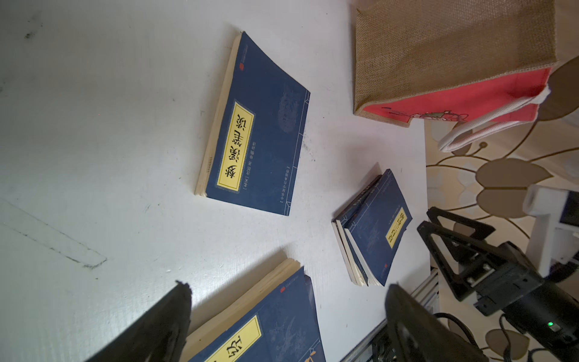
<question>If you push the leaf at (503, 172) toward the centre of the photo, on which side of it are you, right or left?</question>
<answer>right</answer>
<question>In image pixels, stepping by dx = x of the leaf minus x of the book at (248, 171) moves you which way, right or left?</question>
<answer>right</answer>
<question>Subtracting the camera distance of the book from that of the leaf, is the result negative or positive?</question>
<answer>positive</answer>
